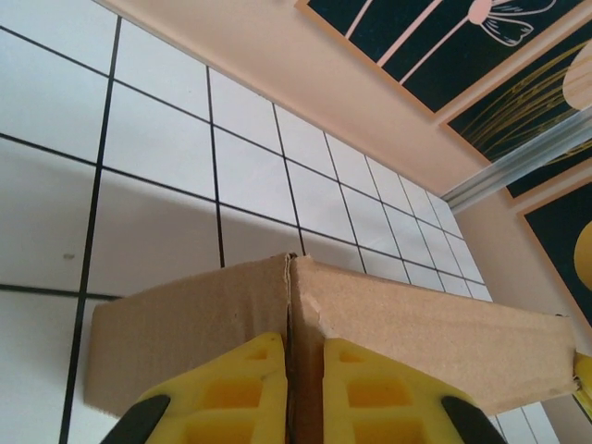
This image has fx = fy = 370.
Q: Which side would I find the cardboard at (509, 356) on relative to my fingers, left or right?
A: right
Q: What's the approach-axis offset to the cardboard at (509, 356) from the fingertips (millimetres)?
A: 68 mm
